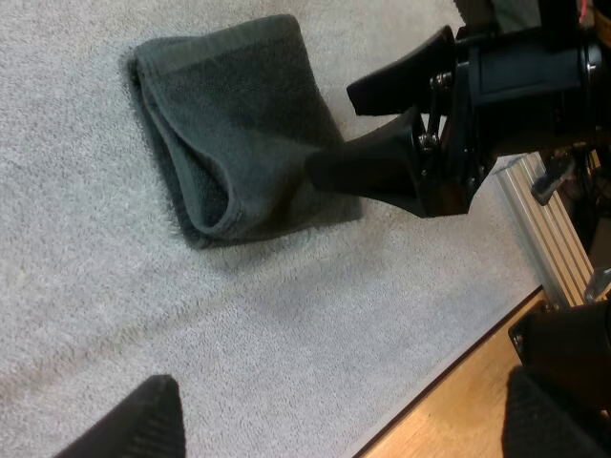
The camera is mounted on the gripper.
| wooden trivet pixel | not visible |
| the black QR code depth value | not in the image |
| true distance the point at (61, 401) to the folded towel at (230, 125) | 196 millimetres |
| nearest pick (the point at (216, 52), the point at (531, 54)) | the point at (531, 54) |
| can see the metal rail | true |
